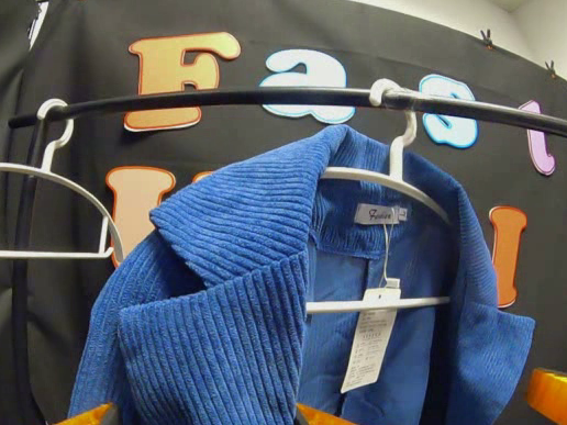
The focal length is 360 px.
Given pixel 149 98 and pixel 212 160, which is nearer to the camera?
pixel 149 98

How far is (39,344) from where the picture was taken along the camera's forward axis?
63.0 centimetres

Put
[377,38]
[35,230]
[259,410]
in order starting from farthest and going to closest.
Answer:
[377,38]
[35,230]
[259,410]

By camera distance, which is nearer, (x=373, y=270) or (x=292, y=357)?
(x=292, y=357)

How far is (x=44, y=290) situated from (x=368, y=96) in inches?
30.73

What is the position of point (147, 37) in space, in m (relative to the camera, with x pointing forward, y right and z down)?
(0.733, -0.310, -0.508)

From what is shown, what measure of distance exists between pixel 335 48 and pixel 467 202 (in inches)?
27.66

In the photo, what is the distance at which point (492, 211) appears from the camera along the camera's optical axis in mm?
769

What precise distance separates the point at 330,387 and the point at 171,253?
185 millimetres

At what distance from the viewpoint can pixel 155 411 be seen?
10.7 centimetres

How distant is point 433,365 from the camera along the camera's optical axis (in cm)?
28.2

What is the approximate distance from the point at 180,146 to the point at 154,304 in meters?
0.637

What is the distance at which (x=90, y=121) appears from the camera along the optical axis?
2.257 ft

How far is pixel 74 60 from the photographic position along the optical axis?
27.61 inches

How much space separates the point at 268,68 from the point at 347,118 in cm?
22.0

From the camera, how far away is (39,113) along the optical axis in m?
0.274

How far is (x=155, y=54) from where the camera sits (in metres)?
0.725

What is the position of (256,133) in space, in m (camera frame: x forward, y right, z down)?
(0.725, -0.052, -0.190)

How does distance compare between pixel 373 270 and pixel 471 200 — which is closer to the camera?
pixel 373 270

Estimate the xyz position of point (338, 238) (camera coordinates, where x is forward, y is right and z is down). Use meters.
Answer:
(0.239, 0.038, 0.020)

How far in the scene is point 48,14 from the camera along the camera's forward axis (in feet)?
2.342

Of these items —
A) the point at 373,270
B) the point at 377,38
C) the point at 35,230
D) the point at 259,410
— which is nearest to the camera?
the point at 259,410

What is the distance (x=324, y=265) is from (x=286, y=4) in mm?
888
